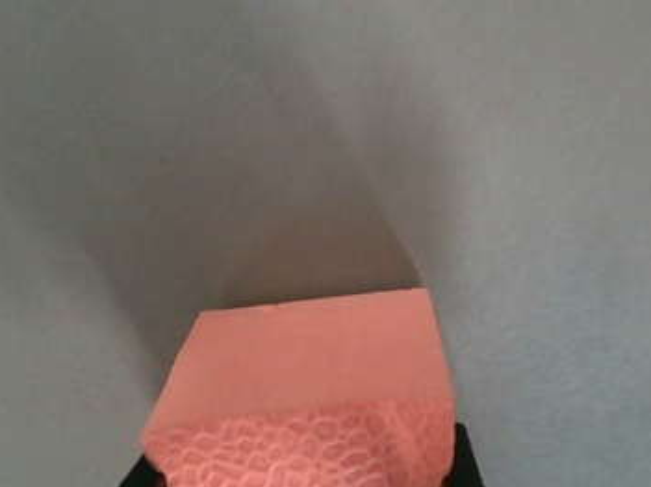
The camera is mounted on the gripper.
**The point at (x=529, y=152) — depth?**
0.179 m

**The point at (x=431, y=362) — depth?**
0.145 m

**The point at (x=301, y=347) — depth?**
0.161 m

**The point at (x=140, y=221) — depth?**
0.188 m

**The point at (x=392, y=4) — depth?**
0.171 m

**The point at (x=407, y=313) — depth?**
0.172 m

